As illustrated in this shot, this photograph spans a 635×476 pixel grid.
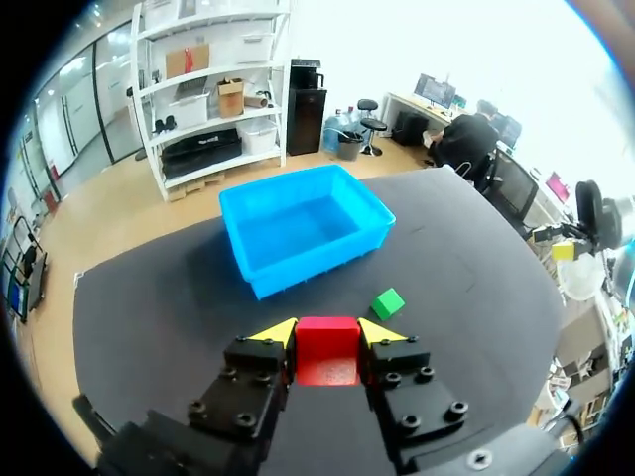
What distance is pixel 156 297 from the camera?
0.23m

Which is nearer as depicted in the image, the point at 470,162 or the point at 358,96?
the point at 470,162

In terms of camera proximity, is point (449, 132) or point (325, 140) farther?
point (325, 140)

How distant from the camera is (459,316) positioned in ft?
0.92

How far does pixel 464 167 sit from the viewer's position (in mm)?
1422

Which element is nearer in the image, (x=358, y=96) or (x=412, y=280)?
(x=412, y=280)

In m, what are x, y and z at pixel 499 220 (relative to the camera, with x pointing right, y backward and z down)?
(0.553, -0.498, -0.070)

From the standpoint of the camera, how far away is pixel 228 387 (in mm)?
54

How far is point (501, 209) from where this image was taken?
108.0 cm

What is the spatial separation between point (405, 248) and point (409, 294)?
0.307 feet

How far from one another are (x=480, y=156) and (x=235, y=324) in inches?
77.18

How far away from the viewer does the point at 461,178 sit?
0.62 meters

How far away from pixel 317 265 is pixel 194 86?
1.61 metres

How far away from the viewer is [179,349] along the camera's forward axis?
0.641ft

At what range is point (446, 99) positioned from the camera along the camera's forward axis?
180.8 cm

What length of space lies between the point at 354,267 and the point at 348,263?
0.037ft

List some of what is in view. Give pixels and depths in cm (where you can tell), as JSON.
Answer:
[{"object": "blue box", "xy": [266, 260]}, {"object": "green cube", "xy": [387, 302], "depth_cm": 25.5}, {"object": "red cube", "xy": [326, 349], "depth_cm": 9.1}]

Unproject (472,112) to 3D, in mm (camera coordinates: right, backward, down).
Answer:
(1963, -1883, -1753)
